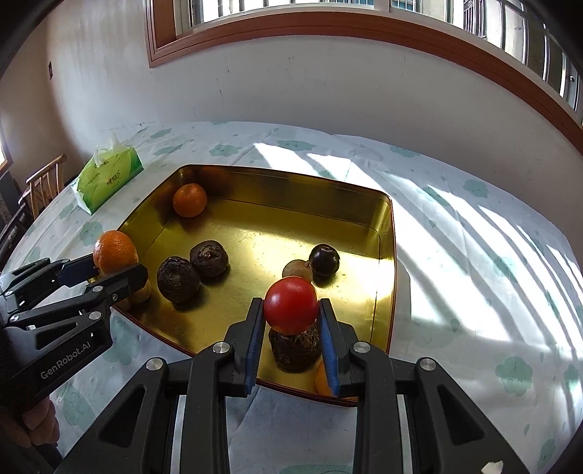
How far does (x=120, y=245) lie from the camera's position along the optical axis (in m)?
0.126

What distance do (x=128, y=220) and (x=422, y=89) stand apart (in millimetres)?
579

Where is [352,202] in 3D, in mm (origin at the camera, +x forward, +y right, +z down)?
(213, 61, -44)

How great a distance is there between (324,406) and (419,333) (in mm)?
96

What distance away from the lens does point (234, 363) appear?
71 mm

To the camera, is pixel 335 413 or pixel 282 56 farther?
pixel 282 56

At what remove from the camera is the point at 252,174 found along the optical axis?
0.740 feet

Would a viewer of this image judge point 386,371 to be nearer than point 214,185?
Yes

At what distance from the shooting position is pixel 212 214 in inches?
9.74

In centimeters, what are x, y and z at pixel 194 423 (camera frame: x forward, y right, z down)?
(4.1, -2.5, 4.5)

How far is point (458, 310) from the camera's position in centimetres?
16.3

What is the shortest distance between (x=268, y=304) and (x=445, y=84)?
55.7 cm

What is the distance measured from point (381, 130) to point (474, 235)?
0.356 meters

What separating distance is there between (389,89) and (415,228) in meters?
0.372

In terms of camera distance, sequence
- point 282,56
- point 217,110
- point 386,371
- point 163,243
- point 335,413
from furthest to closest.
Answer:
1. point 217,110
2. point 282,56
3. point 163,243
4. point 335,413
5. point 386,371

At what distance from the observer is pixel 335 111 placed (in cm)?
47.3

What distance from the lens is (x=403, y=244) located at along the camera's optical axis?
0.715ft

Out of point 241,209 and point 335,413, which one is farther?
point 241,209

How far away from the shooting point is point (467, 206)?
265 mm

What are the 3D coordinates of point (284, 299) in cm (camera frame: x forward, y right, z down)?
(10.4, -0.3, 2.4)

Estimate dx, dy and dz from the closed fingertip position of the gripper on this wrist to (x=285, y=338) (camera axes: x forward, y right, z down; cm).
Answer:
(0.5, -0.4, 2.1)

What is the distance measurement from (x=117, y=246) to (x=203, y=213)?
0.133 m

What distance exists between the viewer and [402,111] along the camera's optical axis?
0.401 metres

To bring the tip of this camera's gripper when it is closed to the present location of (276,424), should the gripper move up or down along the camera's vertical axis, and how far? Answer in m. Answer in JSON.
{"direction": "down", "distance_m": 0.081}

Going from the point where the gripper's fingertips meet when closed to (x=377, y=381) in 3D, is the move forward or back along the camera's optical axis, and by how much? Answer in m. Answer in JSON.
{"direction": "back", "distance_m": 0.072}

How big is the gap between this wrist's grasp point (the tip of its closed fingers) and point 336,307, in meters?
0.059

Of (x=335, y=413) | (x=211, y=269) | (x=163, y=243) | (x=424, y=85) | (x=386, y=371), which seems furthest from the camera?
(x=424, y=85)
